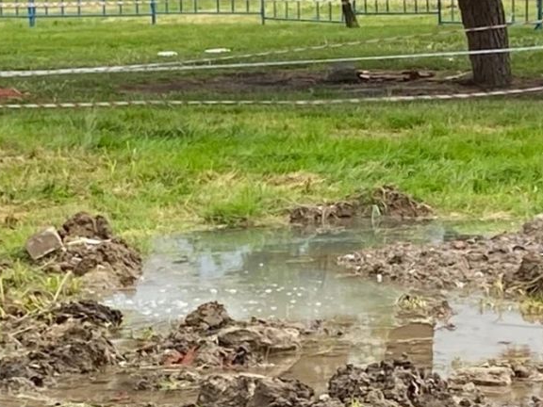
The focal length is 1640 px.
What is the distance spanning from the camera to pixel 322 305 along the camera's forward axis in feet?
26.1

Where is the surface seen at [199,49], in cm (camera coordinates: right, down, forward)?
(-96, -204, 2174)

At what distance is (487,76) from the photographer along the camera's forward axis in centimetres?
1664

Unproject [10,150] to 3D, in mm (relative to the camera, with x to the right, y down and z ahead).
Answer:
(-1910, -390, 11962)

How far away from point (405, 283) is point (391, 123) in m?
5.10

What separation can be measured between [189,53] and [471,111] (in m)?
7.55

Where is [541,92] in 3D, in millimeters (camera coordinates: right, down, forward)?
(2615, -1075, 16066)

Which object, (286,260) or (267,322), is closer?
(267,322)

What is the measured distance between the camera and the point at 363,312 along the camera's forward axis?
25.6ft

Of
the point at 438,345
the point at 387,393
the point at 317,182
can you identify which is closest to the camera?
the point at 387,393

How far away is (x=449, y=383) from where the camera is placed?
637 cm

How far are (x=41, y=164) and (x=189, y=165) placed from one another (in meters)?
1.06

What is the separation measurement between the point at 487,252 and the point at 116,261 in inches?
77.3

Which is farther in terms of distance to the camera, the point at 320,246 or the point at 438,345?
the point at 320,246

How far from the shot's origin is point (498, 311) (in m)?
7.80

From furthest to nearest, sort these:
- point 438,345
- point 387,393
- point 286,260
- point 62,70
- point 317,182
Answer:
point 62,70 > point 317,182 > point 286,260 > point 438,345 > point 387,393

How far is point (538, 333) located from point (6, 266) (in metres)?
2.77

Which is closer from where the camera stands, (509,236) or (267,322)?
(267,322)

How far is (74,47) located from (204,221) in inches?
511

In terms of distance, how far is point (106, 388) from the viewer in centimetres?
652

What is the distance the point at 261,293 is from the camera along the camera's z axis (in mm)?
8209

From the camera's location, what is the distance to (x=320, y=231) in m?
9.73

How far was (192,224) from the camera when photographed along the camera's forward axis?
9.90 metres
